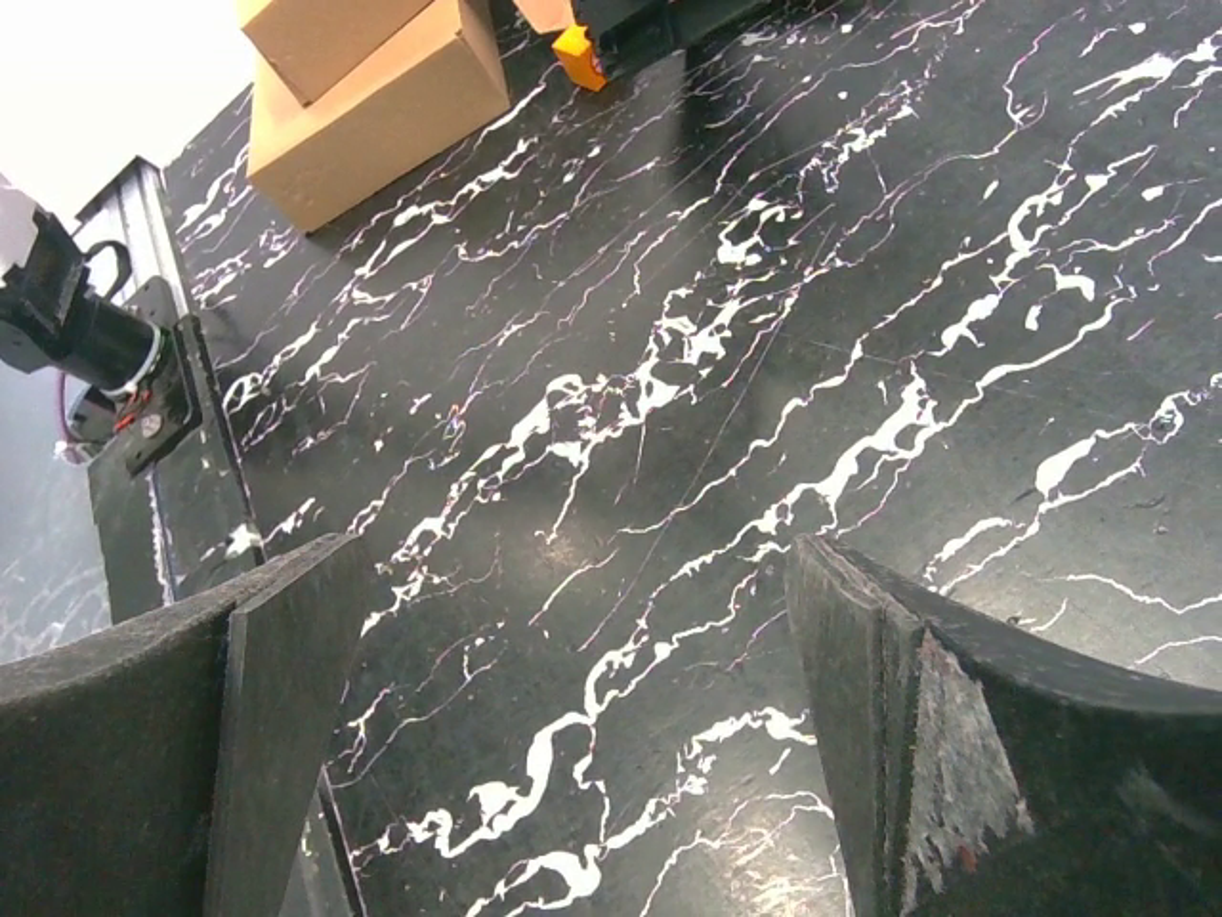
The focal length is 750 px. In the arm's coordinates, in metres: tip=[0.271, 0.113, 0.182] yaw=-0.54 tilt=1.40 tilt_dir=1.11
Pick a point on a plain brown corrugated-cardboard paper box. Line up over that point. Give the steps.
Plain brown corrugated-cardboard paper box: at (430, 86)
Spot straight below the gripper: (777, 699)
Offset right in the picture ≈ -0.166 m
Offset up in the picture ≈ 0.392 m
Picture right, in the arm's axes = (cos(yaw), sin(yaw)) = (cos(-0.54), sin(-0.54)) = (0.858, -0.514)
Picture up, in the arm's axes = (-sin(yaw), cos(yaw)) = (0.514, 0.858)
Move = offset right × picture right + offset up × picture up = -0.166 × (0.858, -0.514) + 0.392 × (0.514, 0.858) = (0.059, 0.422) m
Goal = tip + move = (0.271, 0.113) + (0.059, 0.422) = (0.330, 0.535) m
Distance to move = √(0.059² + 0.422²) = 0.426 m
Lined up before the move (within 0.02 m)? 0.426 ≥ 0.02, so no
